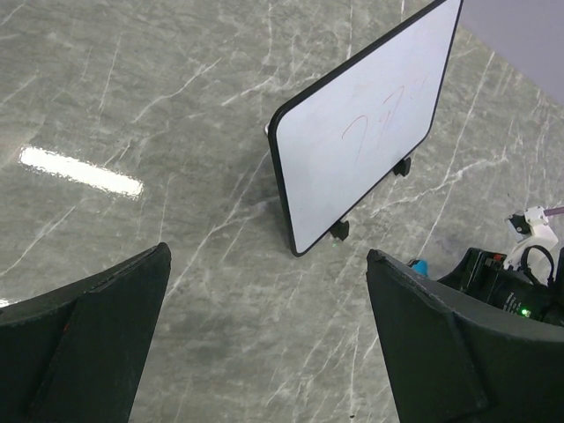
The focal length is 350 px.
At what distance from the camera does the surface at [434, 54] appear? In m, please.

0.402

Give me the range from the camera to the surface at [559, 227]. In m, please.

0.732

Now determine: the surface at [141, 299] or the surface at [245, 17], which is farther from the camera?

surface at [245, 17]

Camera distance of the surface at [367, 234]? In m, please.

0.499

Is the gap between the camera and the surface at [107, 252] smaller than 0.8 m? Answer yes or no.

Yes.

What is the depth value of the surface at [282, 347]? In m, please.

0.429

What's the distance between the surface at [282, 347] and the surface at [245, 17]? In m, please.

0.417

